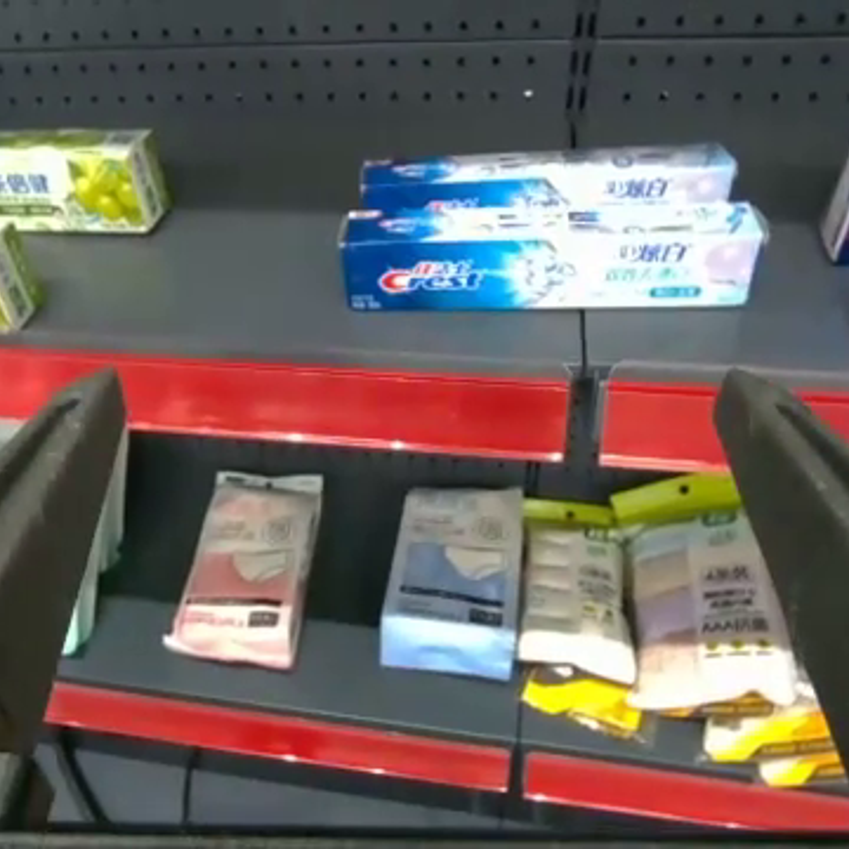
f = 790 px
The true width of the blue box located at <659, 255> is 2 inches.
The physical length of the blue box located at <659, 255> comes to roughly 8 inches.
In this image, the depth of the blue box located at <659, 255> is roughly 15 inches.
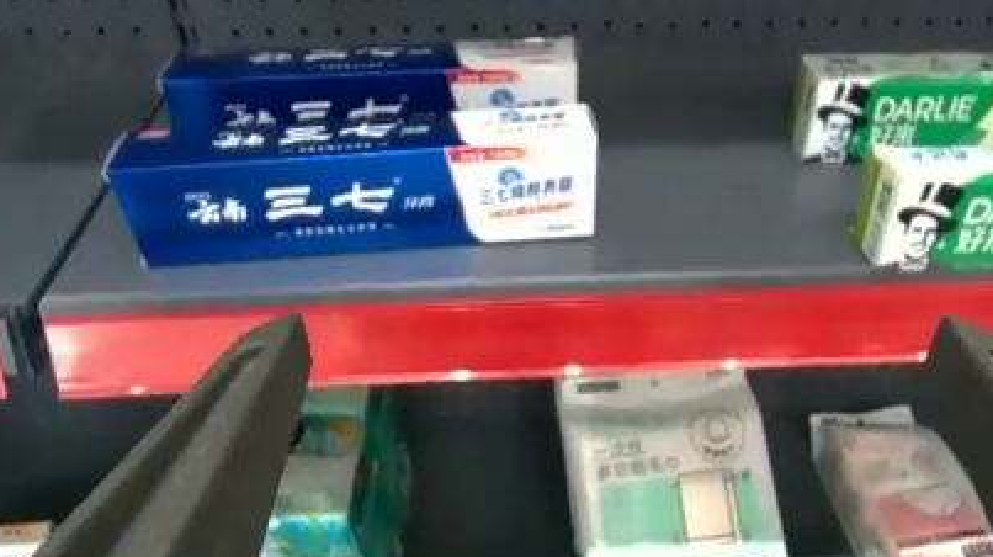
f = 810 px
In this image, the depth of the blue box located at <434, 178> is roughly 15 inches.
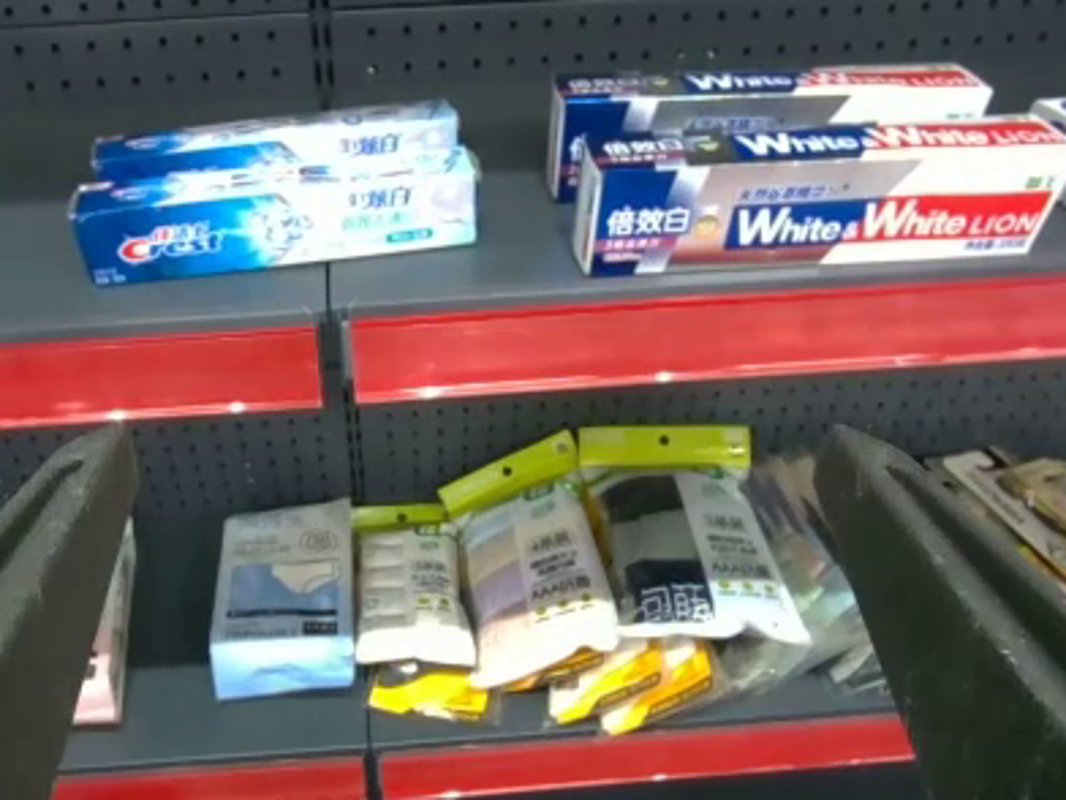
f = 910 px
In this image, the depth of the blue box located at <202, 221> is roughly 17 inches.
